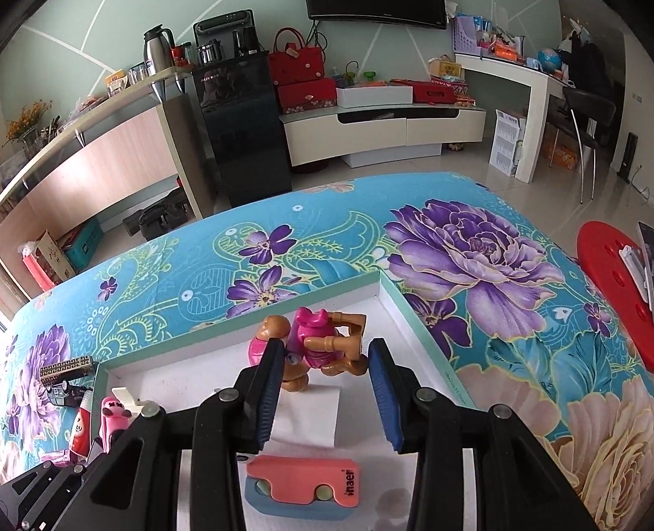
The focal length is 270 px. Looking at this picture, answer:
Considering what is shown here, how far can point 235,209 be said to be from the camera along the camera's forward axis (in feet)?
1.21

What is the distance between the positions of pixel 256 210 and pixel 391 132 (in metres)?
1.18

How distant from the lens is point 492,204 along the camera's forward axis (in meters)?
0.32

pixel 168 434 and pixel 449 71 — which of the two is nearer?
pixel 168 434

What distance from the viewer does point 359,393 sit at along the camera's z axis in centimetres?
17.3

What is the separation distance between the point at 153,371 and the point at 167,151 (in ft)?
4.19

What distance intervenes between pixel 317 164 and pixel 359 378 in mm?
1372

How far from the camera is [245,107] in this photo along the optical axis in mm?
935

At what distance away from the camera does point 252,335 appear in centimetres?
21.4

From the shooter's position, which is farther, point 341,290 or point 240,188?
point 240,188

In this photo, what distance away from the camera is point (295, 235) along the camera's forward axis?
1.001 feet

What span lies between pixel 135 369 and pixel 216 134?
107.6cm

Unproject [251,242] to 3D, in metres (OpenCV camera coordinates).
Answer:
(-0.090, -0.028, 0.306)

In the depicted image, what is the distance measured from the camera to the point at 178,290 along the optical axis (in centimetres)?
26.4

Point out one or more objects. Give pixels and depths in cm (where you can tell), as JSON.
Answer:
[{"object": "case", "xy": [303, 486], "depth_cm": 11.3}, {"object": "toy dog", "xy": [321, 344], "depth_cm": 11.5}, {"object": "red stool", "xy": [618, 292]}]

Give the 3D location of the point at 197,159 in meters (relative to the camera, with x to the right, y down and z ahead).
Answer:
(-0.581, -0.485, 1.020)

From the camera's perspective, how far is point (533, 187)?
1211 mm

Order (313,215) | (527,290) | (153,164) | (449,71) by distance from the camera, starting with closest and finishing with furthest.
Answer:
(527,290)
(313,215)
(153,164)
(449,71)
